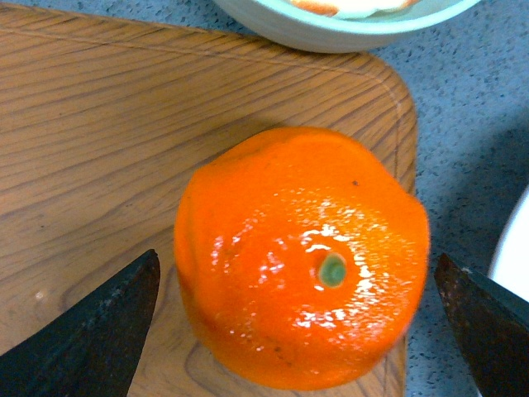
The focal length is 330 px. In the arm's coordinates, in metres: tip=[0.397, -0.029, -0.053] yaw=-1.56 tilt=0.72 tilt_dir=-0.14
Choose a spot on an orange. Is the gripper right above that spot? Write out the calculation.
Orange: pixel (302, 243)
Where the gripper would land: (297, 263)
Error right in the image ≈ -0.006 m
Error up in the image ≈ 0.004 m
Image right, in the arm's axes = (cos(yaw), sin(yaw)) = (cos(-1.56), sin(-1.56)) = (0.011, -1.000)
Image up, in the arm's axes = (-sin(yaw), cos(yaw)) = (1.000, 0.011)
Move = error right × image right + error up × image up = -0.006 × (0.011, -1.000) + 0.004 × (1.000, 0.011) = (0.004, 0.006) m
Target = tip + move = (0.397, -0.029) + (0.004, 0.006) = (0.401, -0.023) m
Length of the move = √(0.004² + 0.006²) = 0.007 m
Lined up (within 0.02 m)? 0.007 < 0.02, so yes
